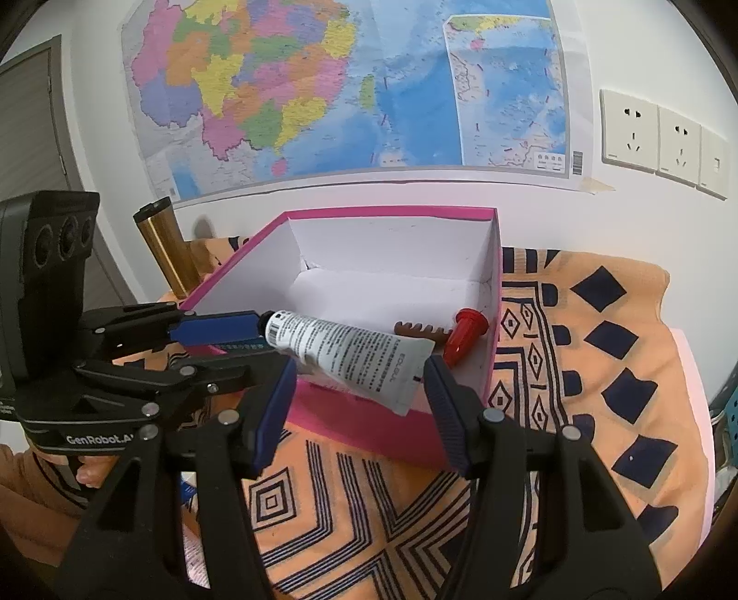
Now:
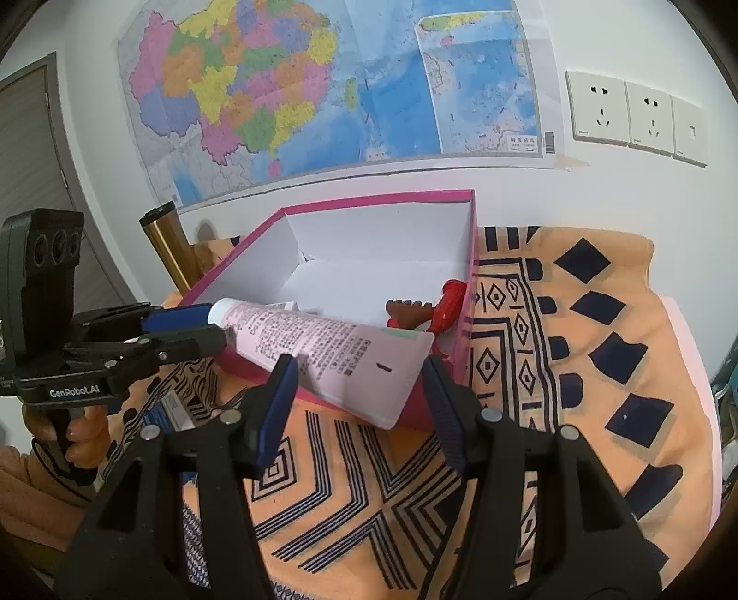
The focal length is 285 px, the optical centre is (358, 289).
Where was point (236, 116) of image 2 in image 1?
[240, 109]
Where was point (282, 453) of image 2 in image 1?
[280, 484]
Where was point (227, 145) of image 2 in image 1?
[229, 139]
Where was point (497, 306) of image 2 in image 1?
[511, 333]
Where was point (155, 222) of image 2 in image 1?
[149, 219]
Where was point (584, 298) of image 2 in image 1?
[598, 328]
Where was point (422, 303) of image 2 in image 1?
[434, 329]
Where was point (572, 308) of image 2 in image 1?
[586, 339]
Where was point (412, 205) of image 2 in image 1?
[428, 219]
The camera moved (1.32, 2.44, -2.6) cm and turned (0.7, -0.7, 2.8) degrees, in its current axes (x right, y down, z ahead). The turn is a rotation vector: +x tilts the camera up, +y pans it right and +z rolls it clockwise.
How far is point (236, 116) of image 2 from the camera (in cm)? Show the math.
Same point in image 1: (240, 109)
Lens distortion: too large to triangulate
Depth ≈ 39.6 cm
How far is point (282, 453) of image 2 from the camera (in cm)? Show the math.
Same point in image 1: (280, 484)
Lens distortion: too large to triangulate
Depth ≈ 22.1 cm
